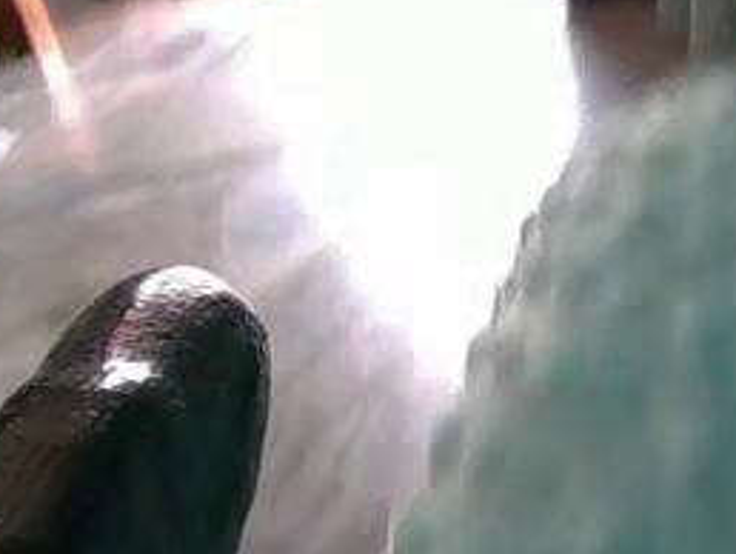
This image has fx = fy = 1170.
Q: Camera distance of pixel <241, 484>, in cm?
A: Approx. 10.1 centimeters.
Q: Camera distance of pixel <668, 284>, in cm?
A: Approx. 19.3 centimeters.
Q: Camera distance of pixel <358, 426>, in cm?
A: Approx. 90.5 centimeters.
